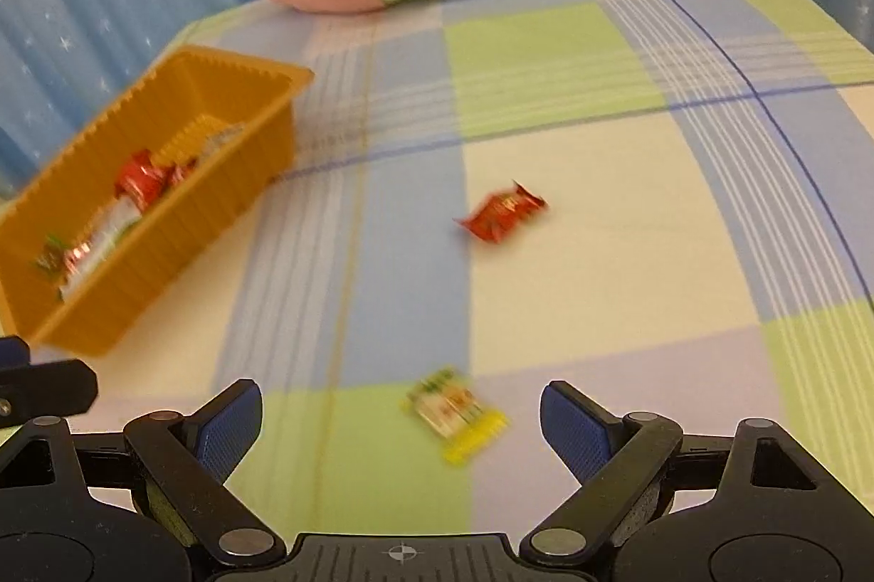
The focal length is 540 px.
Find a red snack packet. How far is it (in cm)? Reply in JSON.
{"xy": [139, 181], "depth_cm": 39.1}
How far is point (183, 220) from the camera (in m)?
0.32
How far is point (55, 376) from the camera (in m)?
0.14
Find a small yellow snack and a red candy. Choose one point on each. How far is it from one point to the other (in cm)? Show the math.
Small yellow snack: pixel (440, 399), depth ≈ 23.2 cm
Red candy: pixel (503, 210), depth ≈ 28.3 cm
Offset across the image ≈ 9.7 cm
Depth offset = 28.3 - 23.2 = 5.1 cm
Total distance = √(offset across the image² + depth offset²) = √(9.7² + 5.1²) = 11.0 cm
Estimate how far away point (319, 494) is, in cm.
22.8
